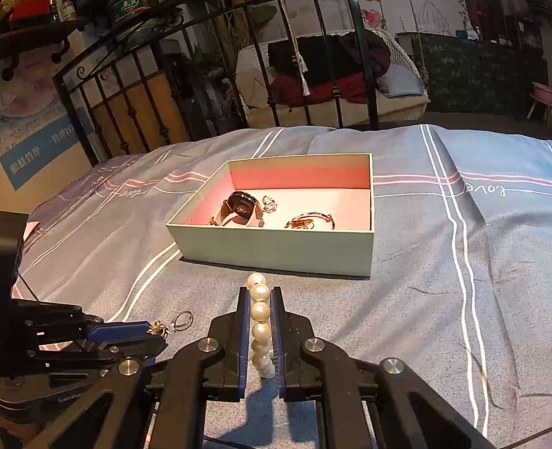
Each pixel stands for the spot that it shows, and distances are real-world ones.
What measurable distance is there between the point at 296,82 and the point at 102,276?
1354 mm

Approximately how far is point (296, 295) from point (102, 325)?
6.29 inches

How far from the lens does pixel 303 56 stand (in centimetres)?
134.1

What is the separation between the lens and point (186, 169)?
44.8cm

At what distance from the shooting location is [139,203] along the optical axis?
0.402 metres

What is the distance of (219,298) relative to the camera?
0.216m

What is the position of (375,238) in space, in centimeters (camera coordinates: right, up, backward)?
(9.8, -1.3, -24.1)

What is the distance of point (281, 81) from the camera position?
1.321 m

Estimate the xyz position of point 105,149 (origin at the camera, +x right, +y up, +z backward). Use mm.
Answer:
(-795, 358, -991)

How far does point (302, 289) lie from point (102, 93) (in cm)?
112.0

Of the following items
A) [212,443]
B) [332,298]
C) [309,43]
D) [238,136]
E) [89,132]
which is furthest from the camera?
[309,43]

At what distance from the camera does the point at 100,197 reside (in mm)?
504

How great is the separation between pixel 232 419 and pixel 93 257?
30.1 cm

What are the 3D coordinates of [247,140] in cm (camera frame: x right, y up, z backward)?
(-5.7, 17.4, -51.4)

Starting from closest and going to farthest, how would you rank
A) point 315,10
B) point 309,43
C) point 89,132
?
1. point 89,132
2. point 309,43
3. point 315,10

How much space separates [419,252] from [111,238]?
1.298 feet

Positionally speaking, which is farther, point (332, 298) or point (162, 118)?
point (162, 118)

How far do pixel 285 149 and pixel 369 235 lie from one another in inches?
12.23

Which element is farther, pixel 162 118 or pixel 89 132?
pixel 89 132

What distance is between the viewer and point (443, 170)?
1.003ft

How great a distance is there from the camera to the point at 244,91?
55.63 inches

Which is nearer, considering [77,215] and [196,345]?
[196,345]

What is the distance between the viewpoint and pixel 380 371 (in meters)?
0.063
